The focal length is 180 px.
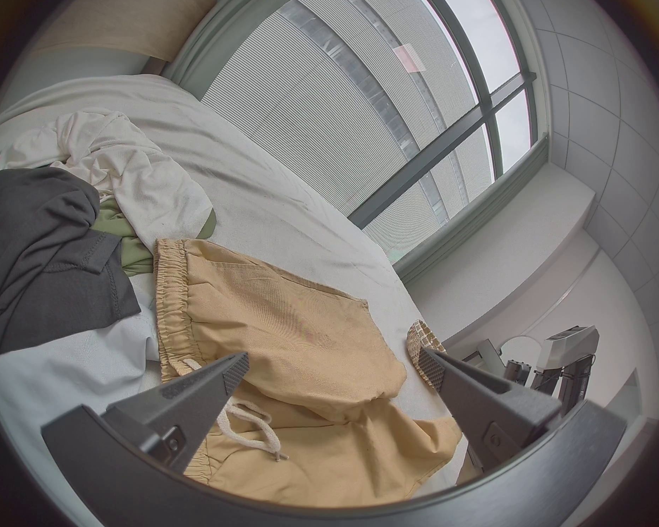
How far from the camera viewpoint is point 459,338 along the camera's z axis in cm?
180.7

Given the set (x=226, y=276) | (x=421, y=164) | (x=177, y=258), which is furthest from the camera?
(x=421, y=164)

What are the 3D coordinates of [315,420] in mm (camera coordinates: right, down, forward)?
(-16, 183, 173)

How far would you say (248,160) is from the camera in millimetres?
555

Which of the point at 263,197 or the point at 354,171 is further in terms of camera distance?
the point at 354,171

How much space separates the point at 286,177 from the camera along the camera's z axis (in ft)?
2.64

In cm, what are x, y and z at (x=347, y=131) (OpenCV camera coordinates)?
(11.1, -83.3, 99.8)

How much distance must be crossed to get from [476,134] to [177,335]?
203.7cm

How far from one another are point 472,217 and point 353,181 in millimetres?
1329

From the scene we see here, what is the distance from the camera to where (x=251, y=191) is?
1.386ft

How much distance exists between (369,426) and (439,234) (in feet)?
6.06

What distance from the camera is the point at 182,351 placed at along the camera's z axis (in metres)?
0.11

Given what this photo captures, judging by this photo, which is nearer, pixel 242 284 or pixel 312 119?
pixel 242 284

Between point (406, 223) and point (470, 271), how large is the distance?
940mm

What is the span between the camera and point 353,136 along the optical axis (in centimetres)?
103.4

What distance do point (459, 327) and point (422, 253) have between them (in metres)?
0.86

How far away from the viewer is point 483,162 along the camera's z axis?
1.29 m

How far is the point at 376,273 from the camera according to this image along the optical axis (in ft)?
2.85

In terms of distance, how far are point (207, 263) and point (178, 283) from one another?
5.6 centimetres

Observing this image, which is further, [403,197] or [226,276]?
[403,197]

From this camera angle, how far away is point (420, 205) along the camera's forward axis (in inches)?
57.06

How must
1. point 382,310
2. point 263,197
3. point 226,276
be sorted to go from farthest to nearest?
1. point 382,310
2. point 263,197
3. point 226,276

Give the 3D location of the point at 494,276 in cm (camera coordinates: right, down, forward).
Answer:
(169.3, 13.9, 147.4)
